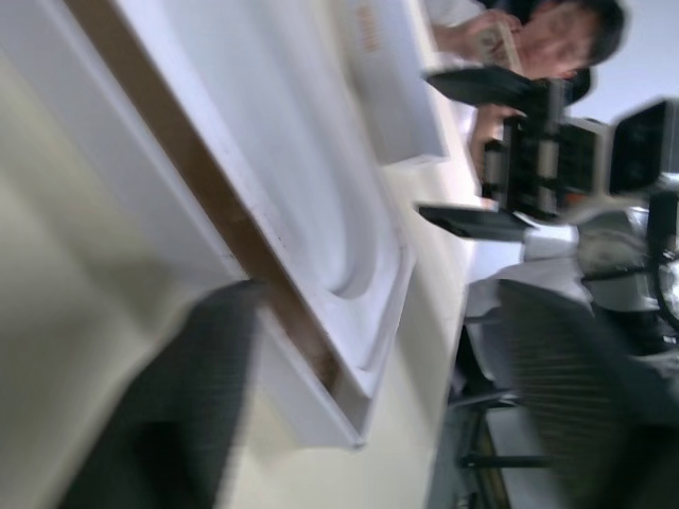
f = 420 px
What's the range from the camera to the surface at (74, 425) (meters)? approximately 0.080 meters
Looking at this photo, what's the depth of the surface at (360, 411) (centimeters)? approximately 13.8 centimeters
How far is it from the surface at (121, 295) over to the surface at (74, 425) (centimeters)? approximately 2.8 centimeters
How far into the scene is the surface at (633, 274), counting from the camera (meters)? approximately 0.301 meters
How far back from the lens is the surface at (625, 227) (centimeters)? approximately 29.4 centimeters
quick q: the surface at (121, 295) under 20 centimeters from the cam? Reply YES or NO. YES
